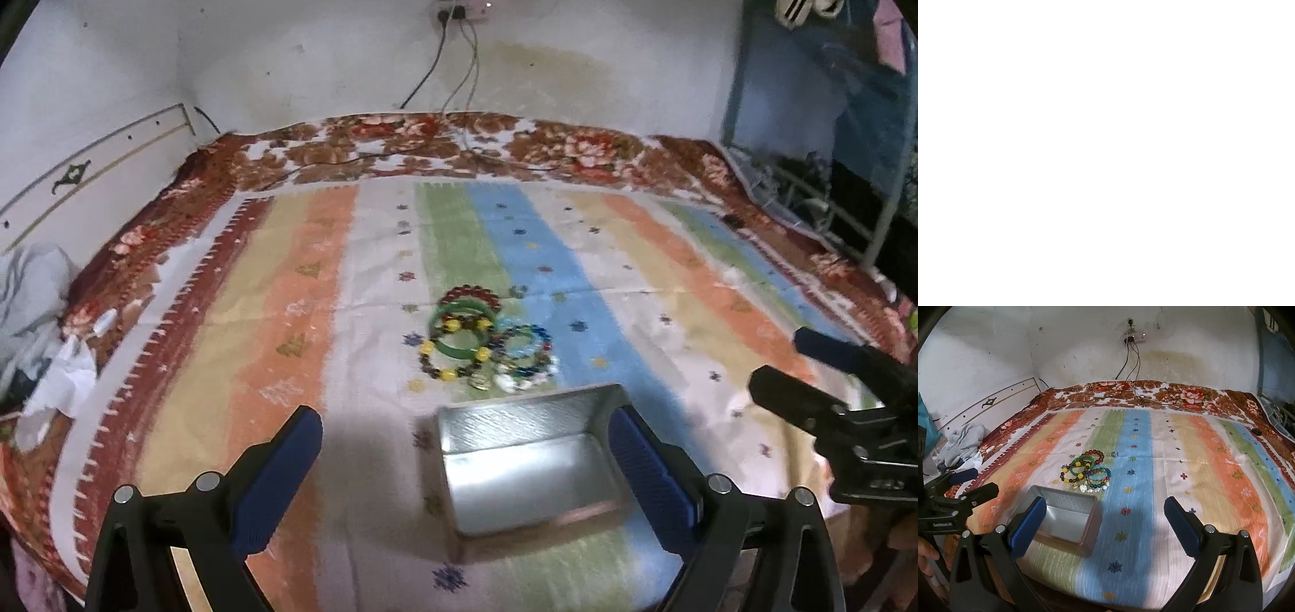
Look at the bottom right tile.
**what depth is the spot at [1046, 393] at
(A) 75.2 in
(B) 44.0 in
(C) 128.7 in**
(B)

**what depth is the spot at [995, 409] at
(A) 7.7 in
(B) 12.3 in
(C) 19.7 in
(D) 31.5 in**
(D)

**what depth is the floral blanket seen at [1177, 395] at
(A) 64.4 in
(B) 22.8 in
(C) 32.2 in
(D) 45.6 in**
(C)

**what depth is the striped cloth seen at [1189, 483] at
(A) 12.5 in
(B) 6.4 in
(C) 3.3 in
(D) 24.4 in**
(A)

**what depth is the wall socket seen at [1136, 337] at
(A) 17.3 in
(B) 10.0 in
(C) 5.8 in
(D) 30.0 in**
(D)

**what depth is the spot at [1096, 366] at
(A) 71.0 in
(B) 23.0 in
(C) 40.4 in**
(C)

